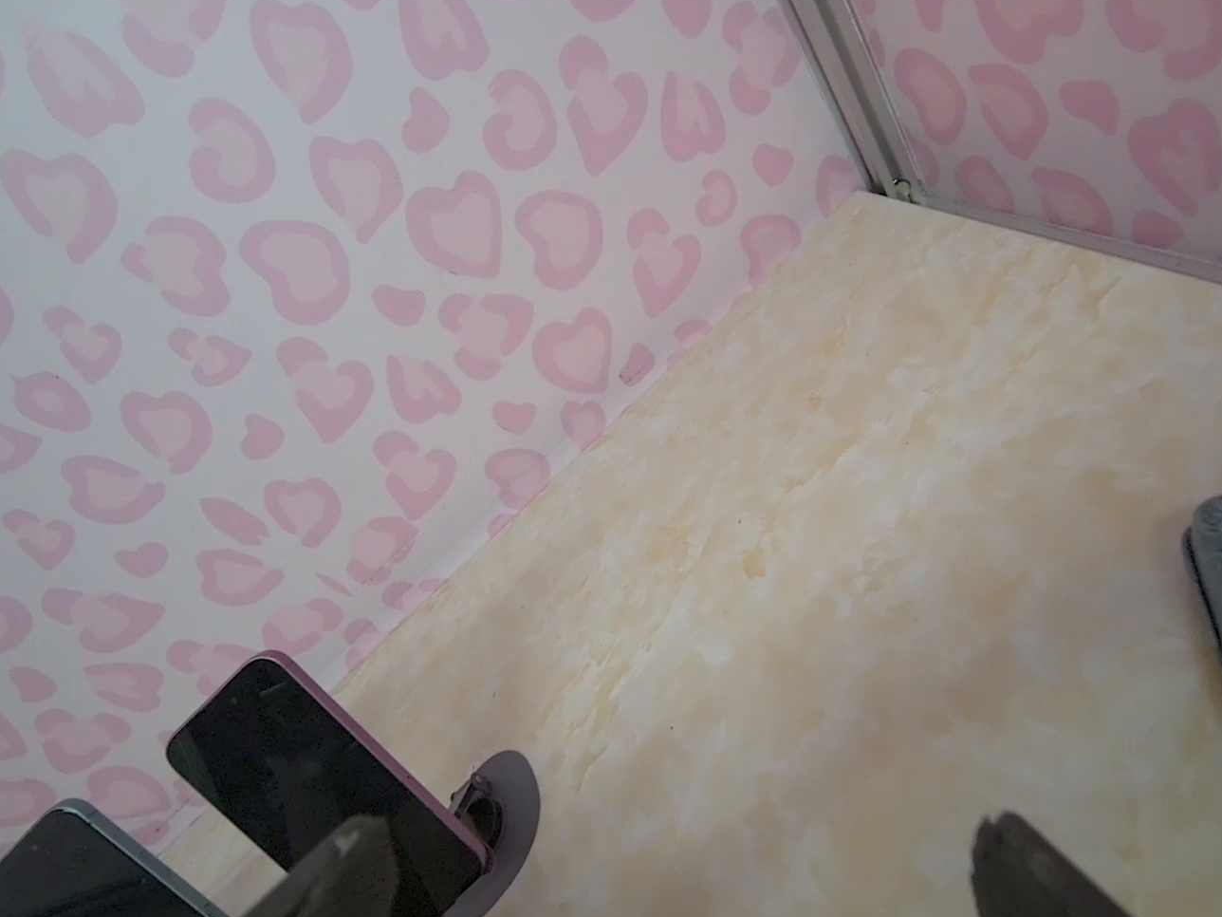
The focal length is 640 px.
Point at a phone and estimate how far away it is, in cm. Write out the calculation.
Position in the image: (274, 754)
Edge pixels: (275, 860), (382, 746)
Size in the image = sqrt((382 - 275)^2 + (860 - 746)^2) = 156 px
Real size ≈ 7.4 cm
Distance = focal length * real size / size in the image = 640 * 7.4 / 156 = 30.4 cm
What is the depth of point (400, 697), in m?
0.517
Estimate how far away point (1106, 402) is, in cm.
28.5
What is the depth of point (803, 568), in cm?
33.7
